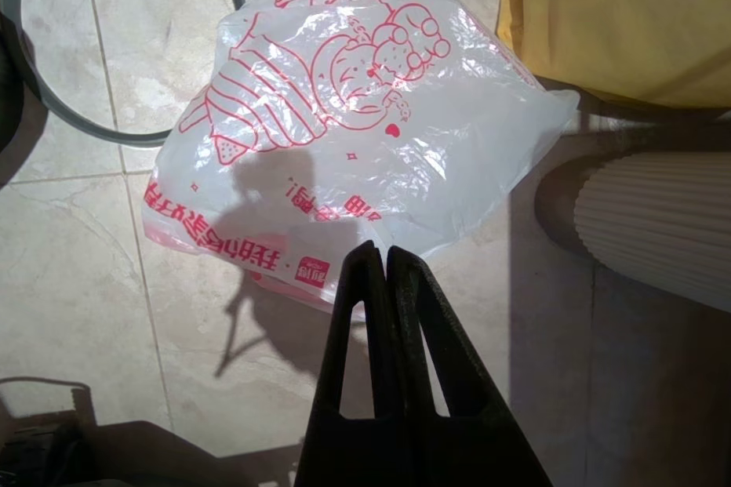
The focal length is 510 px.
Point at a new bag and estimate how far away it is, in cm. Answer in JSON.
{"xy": [354, 138], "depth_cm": 52.0}
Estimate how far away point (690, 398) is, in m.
0.809
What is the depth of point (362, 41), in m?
0.495
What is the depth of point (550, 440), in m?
0.783
